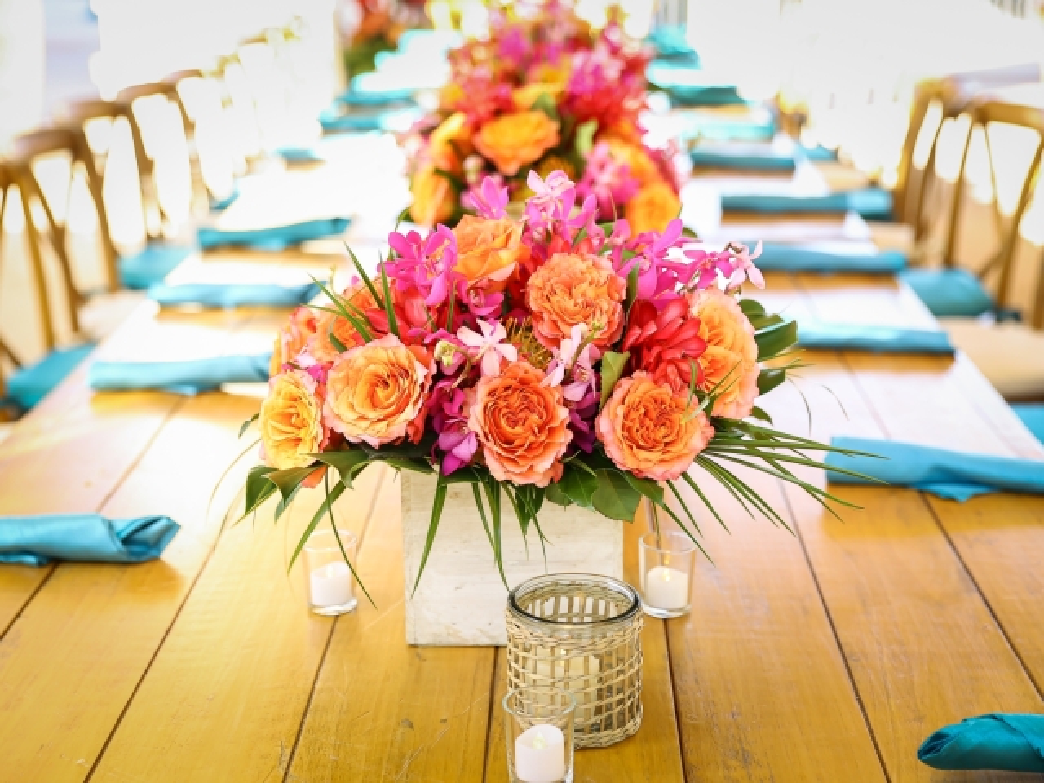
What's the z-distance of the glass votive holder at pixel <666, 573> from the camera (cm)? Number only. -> 151.4
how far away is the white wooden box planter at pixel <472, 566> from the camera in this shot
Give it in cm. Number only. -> 144.6
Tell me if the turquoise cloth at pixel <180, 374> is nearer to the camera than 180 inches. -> Yes
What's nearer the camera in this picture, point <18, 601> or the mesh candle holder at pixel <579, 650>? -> mesh candle holder at pixel <579, 650>
